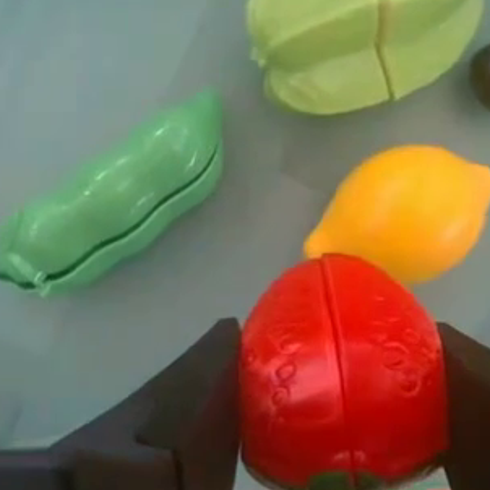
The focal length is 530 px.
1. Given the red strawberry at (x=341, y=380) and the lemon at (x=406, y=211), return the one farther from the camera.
It would be the lemon.
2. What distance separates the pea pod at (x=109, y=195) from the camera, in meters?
About 0.157 m from the camera.
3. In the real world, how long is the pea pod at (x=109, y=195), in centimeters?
It's 8.1 cm long.
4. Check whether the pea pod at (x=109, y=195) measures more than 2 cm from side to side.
yes
